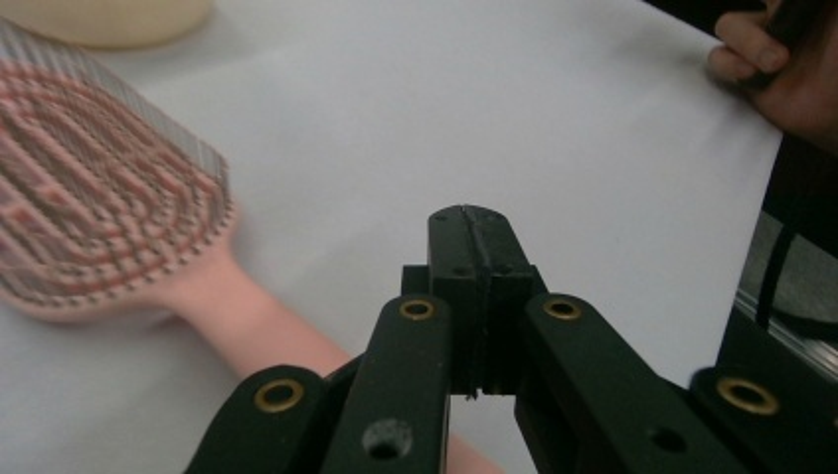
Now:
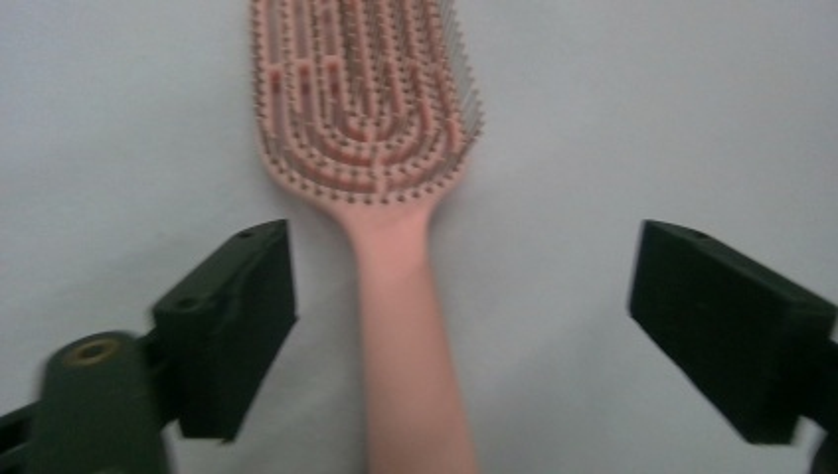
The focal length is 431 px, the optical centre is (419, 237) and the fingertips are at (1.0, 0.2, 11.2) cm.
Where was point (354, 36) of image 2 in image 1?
[57, 159]
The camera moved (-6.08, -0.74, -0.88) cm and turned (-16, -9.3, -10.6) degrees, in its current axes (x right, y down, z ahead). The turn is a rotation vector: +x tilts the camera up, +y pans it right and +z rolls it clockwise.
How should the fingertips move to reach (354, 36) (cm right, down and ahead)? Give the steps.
In image 1: (57, 159)
Lens distortion: small
Corrected for the turn = (57, 159) rotated by (16, 9.3, 10.6) degrees = (162, -19)
Disparity in x = 162 − 354 = -192 px
Pixels from centre = 162 − 419 = -257 px
Depth = (focal length × move right − pixels from centre × move ahead) ÷ disparity = (431 × (-6.08) − (-257) × (-0.88)) ÷ (-192) = (-2620.48 − 226.16) ÷ (-192) = -2846.64 ÷ (-192) = 14.8 cm
Right of the camera = (x − centre x) × depth ÷ focal length = (354 − 419) × 14.8 ÷ 431 = -2.2 cm
Down from the camera = (y − centre y) × depth ÷ focal length = (36 − 237) × 14.8 ÷ 431 = -6.9 cm
Offset = (right, down, depth) − fingertips = (-2.2, -6.9, 14.8) − (1.0, 0.2, 11.2) = (-3.2, -7.1, 3.6) cm
Between the fingers? no
